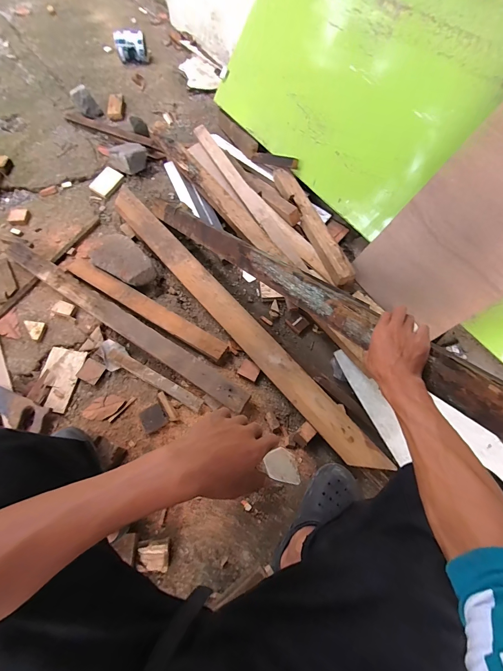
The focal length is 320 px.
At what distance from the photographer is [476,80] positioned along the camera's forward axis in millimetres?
789

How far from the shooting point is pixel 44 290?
3.199ft

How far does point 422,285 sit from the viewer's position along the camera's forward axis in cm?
88.2

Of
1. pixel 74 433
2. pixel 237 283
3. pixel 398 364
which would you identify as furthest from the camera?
pixel 237 283

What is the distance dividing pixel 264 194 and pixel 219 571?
1.123m

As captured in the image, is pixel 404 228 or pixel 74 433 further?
pixel 404 228

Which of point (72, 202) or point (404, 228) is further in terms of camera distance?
point (72, 202)

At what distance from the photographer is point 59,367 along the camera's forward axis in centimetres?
89.2

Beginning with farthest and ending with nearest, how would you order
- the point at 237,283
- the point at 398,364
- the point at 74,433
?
the point at 237,283 → the point at 74,433 → the point at 398,364

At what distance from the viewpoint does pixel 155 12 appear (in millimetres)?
1767

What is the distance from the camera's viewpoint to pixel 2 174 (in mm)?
1208

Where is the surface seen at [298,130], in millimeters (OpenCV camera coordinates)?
(162, -707, 1089)

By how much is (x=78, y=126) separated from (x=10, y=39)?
941 mm

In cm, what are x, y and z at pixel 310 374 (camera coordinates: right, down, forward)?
(16.5, 10.8, 87.7)

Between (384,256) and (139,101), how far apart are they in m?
1.370

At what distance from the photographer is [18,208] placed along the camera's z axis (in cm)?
115.4

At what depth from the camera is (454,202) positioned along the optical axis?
2.493 feet

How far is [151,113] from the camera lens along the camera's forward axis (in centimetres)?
143.0

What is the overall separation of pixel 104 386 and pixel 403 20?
4.272 feet

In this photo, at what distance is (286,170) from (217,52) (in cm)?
97.1

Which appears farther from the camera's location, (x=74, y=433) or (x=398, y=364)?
(x=74, y=433)

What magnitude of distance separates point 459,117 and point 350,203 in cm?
33.2

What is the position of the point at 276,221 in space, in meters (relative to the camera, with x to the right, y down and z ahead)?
(0.084, -0.378, 1.048)
